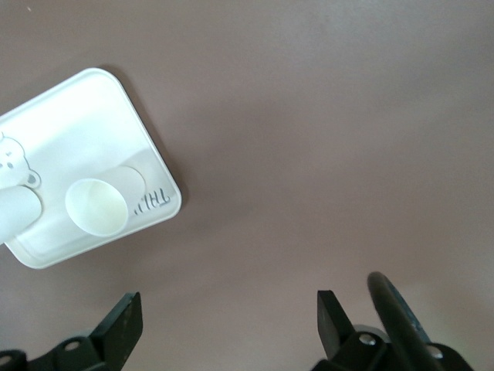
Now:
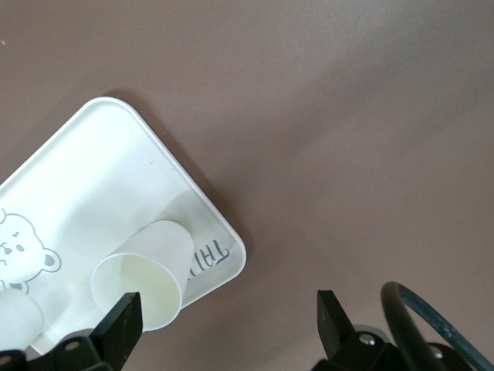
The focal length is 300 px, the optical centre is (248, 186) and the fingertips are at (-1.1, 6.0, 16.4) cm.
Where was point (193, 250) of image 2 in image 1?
[144, 192]
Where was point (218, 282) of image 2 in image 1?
[156, 219]
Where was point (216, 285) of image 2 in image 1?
[155, 221]
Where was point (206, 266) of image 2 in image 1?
[151, 206]
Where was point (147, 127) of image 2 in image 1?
[126, 97]
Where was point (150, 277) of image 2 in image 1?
[109, 201]
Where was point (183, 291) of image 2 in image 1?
[129, 216]
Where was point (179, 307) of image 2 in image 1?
[123, 225]
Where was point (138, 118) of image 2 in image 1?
[121, 89]
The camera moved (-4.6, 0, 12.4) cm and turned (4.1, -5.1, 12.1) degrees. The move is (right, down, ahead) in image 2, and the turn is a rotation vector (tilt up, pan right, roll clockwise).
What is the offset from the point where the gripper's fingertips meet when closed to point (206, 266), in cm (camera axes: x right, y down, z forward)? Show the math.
Same point in image 1: (151, 206)
Lens distortion: small
Corrected for the turn = (151, 206) rotated by (-4.1, 5.1, -12.1) degrees = (187, 244)
Shift in y = 244 - 266 = -22 px
Pixels from centre = 244 - 186 = 58 px
Depth = (focal length * move down - pixels from centre * move ahead) / shift = (300 * 0 - 58 * 12.4) / (-22) = (0 - 719.2) / (-22) = -719.2 / (-22) = 32.7 cm
Right of the camera = (x - centre x) * depth / focal length = (206 - 248) * 32.7 / 300 = -4.6 cm
Down from the camera = (y - centre y) * depth / focal length = (266 - 186) * 32.7 / 300 = 8.7 cm
From the fingertips = (right, down, depth) - fingertips = (-4.6, 8.7, 32.7) - (-1.1, 6.0, 16.4) = (-3.5, 2.7, 16.3) cm
Would closing now pinch that exact spot? no
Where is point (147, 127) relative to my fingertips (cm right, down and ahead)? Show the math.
Same point in image 1: (126, 97)
Lens distortion: small, but the shift is too small to rely on once the turn is undone
Estimated depth ~ 27.3 cm
Right of the camera = (x - centre x) * depth / focal length = (147 - 248) * 27.3 / 300 = -9.2 cm
Down from the camera = (y - centre y) * depth / focal length = (127 - 186) * 27.3 / 300 = -5.4 cm
From the fingertips = (right, down, depth) - fingertips = (-9.2, -5.4, 27.3) - (-1.1, 6.0, 16.4) = (-8.1, -11.4, 10.9) cm
Would closing now pinch that exact spot? no
